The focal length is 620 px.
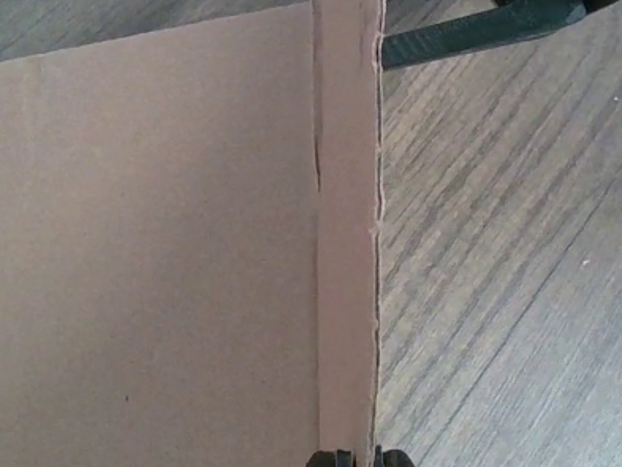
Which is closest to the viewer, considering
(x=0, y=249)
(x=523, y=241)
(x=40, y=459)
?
(x=40, y=459)

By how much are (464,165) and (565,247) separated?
0.062m

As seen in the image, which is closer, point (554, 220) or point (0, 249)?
point (0, 249)

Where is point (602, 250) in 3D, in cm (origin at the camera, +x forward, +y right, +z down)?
(28.5, 13.8, 0.8)

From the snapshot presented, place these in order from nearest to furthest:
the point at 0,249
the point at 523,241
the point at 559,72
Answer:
the point at 0,249
the point at 523,241
the point at 559,72

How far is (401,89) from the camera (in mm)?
304

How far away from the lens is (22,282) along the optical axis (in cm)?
23.3

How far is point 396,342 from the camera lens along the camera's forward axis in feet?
0.873

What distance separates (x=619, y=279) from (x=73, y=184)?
0.240 m

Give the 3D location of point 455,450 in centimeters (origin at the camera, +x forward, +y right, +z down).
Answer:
(25.5, 6.1, 9.2)

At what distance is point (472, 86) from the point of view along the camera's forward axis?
30.7 centimetres

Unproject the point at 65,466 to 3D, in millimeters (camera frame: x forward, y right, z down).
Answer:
(214, -84, 80)

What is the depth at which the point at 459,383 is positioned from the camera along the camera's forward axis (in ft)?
0.863

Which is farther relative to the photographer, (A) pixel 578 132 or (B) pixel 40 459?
(A) pixel 578 132

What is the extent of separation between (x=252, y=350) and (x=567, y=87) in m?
0.210

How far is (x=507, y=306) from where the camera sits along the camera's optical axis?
27.5 centimetres

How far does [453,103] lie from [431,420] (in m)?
0.151

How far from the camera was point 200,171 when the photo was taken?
23.3 cm

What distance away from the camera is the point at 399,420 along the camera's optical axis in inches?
10.12

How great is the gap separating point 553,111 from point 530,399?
0.143 m

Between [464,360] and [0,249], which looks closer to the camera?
[0,249]

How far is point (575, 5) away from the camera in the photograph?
0.590ft

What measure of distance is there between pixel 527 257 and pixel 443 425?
0.087 m
